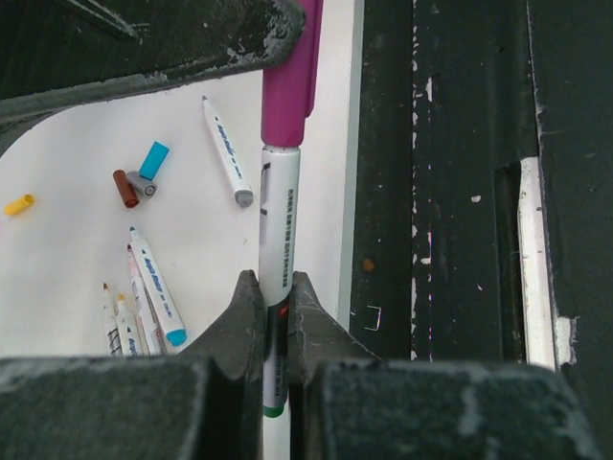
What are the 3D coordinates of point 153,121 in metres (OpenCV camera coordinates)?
(-0.136, -0.096, 0.357)

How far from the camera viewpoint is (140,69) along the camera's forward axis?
3.35 inches

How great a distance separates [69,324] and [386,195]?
0.28 m

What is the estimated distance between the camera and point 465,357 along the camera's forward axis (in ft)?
0.62

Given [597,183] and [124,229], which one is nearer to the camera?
[597,183]

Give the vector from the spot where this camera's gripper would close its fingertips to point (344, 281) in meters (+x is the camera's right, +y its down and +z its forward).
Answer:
(0.031, 0.010, 0.084)

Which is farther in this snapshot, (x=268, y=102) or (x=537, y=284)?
(x=537, y=284)

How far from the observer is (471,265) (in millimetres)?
199

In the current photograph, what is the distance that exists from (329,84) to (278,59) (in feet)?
0.65

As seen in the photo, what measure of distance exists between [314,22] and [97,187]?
13.56 inches

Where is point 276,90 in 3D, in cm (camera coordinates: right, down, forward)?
(-0.7, -3.2, 9.5)

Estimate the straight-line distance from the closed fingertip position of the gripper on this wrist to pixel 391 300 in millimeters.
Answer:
96

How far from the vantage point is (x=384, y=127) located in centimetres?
25.8

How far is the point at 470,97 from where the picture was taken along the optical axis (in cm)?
22.2

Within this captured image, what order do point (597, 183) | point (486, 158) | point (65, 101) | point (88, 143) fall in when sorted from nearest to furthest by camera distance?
point (65, 101)
point (597, 183)
point (486, 158)
point (88, 143)

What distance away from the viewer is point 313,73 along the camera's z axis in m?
0.10

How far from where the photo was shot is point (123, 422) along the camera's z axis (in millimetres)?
30

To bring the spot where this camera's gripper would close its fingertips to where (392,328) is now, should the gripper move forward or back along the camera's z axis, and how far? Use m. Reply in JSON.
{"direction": "forward", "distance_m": 0.071}

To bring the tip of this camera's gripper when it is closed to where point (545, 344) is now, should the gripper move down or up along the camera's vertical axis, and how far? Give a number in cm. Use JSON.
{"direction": "down", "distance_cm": 2.9}

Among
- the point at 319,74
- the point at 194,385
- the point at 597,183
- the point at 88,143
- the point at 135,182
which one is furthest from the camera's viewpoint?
the point at 88,143

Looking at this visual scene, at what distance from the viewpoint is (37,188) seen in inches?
16.79

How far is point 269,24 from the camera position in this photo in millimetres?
85

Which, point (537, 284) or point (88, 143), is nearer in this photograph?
point (537, 284)

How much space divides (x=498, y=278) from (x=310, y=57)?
0.14 meters

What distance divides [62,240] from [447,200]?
34.4cm

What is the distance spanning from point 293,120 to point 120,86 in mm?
39

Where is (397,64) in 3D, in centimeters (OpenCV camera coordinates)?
(5.8, -10.6, 26.7)
